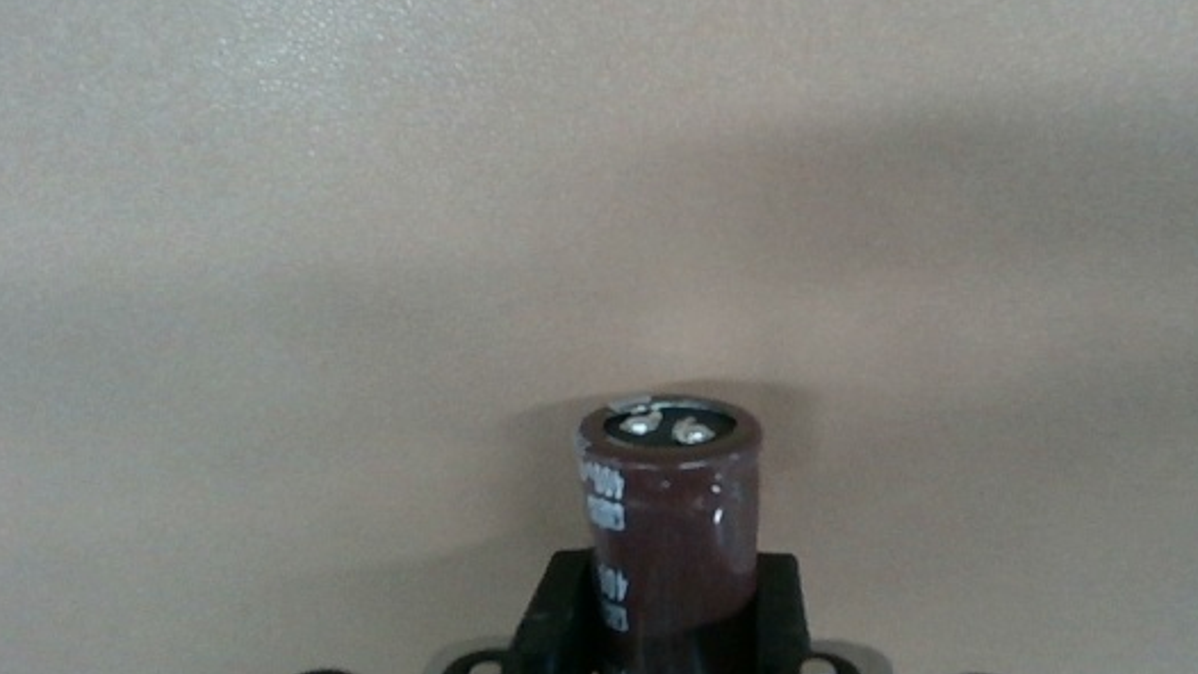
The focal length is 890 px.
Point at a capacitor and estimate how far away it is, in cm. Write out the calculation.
Location: (666, 461)
Edges: (600, 602), (752, 602)
Size in pixels = 752 - 600 = 152 px
Actual size: about 2.3 cm
Depth = focal length * actual size / size in pixels = 890 * 2.3 / 152 = 13.5 cm
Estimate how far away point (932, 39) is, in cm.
15.3
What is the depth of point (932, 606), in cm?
17.9
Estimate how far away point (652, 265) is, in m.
0.162
